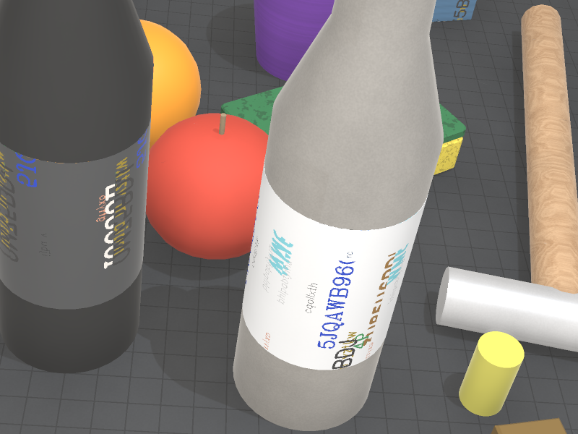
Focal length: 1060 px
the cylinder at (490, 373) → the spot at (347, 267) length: 10.2 centimeters
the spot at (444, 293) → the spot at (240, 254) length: 9.5 centimeters
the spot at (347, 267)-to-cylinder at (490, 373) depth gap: 6.5 centimeters
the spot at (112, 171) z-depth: 37.5 centimeters
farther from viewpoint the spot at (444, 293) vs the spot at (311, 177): the spot at (444, 293)
